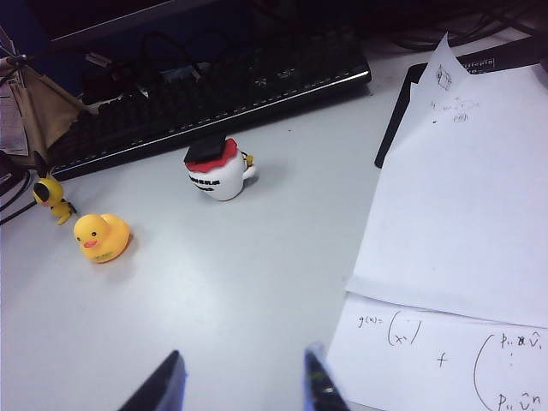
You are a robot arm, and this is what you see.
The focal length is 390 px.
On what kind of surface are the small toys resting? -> A light-coloured desktop
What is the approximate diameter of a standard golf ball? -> A standard golf ball is approximately 43 millimetres in diameter.
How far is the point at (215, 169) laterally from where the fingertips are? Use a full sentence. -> I need to move sideways to line up with the point at (215, 169), and the move is 53mm left.
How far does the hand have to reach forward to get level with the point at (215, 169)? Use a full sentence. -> The remaining forward travel before the fingers are even with the point at (215, 169) is 247mm.
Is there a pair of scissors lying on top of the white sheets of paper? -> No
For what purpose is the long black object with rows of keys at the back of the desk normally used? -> Typing on a computer
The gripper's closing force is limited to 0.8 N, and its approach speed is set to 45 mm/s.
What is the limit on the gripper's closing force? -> 0.8 N
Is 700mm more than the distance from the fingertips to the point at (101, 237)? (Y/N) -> Y
